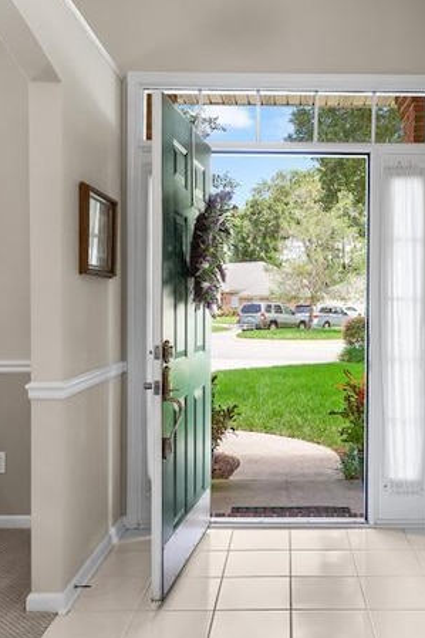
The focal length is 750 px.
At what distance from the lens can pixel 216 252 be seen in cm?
399

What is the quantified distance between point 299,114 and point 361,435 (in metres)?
2.75

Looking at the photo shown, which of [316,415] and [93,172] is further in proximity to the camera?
[316,415]

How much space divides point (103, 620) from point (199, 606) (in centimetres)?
39

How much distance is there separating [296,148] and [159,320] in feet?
4.56

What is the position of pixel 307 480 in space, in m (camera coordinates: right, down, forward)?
(0.86, 1.46, 6.68)

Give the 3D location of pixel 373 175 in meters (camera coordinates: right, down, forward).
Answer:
(0.90, -0.80, 4.16)

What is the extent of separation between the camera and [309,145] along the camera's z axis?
412 centimetres

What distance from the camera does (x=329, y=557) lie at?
368 cm

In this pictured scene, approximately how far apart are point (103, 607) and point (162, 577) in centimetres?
27

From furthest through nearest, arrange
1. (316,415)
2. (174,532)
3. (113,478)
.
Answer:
(316,415)
(113,478)
(174,532)

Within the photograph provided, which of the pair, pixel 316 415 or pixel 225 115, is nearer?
pixel 225 115

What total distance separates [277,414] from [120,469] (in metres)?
4.13

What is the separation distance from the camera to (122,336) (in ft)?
13.9

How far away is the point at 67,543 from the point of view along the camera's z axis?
10.6 feet

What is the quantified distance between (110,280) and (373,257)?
1.44m

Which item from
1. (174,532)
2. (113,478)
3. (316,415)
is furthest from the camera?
(316,415)

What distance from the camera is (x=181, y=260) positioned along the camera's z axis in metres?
3.70

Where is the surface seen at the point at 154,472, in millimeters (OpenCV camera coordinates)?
(-244, 662, 3252)

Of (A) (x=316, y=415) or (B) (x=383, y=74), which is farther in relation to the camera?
(A) (x=316, y=415)

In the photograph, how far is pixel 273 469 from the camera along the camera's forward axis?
7112 mm

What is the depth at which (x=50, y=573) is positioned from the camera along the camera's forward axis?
317 cm

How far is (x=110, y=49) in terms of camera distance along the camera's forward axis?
425 centimetres
